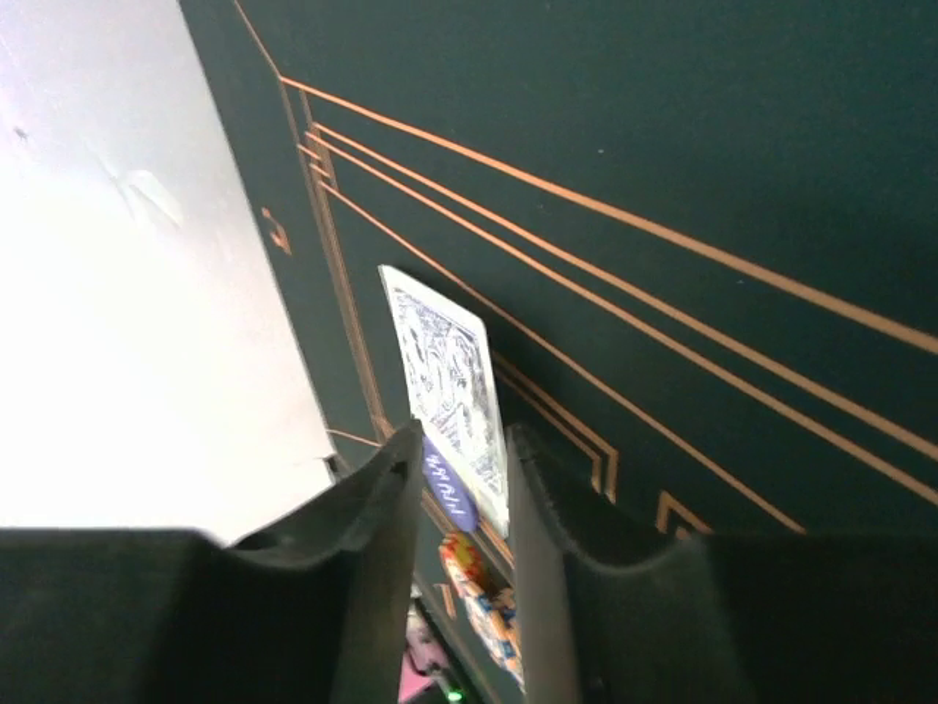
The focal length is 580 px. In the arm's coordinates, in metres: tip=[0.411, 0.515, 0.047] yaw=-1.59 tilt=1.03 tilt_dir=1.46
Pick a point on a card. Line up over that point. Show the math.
Card: pixel (441, 338)
Where the gripper would land: (529, 403)
Error right in the picture ≈ -0.035 m
Error up in the picture ≈ 0.000 m
Picture right, in the arm's axes = (cos(yaw), sin(yaw)) = (cos(-1.59), sin(-1.59)) = (-0.019, -1.000)
Picture up, in the arm's axes = (-sin(yaw), cos(yaw)) = (1.000, -0.019)
Move = error right × picture right + error up × picture up = -0.035 × (-0.019, -1.000) + 0.000 × (1.000, -0.019) = (0.001, 0.035) m
Target = tip + move = (0.411, 0.515) + (0.001, 0.035) = (0.412, 0.550) m
Distance to move = √(0.001² + 0.035²) = 0.035 m
Lined up before moving (within 0.02 m)? 0.035 ≥ 0.02, so no
